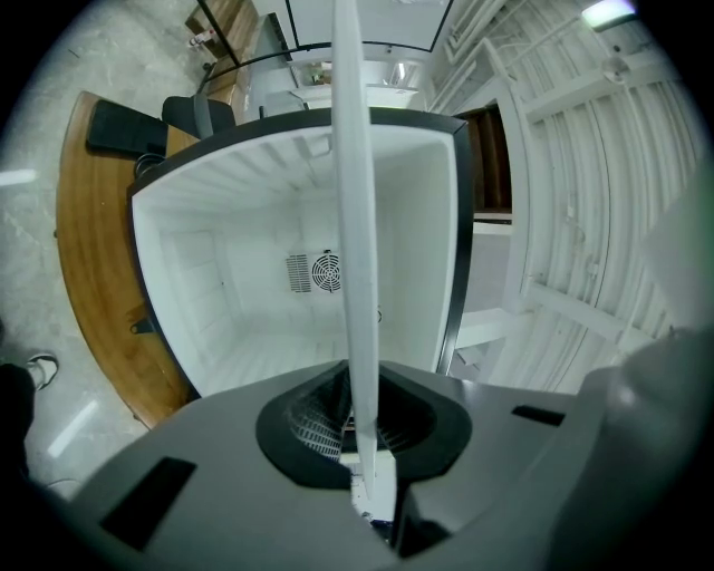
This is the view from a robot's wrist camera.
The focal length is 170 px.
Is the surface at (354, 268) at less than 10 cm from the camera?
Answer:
yes
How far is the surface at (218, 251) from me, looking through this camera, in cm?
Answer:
31.8 cm
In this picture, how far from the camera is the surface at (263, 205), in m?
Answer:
0.312 m
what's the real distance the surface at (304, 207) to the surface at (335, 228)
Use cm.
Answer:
7.8 cm
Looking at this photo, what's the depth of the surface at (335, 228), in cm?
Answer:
34.3 cm
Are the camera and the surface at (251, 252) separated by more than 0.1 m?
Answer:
yes
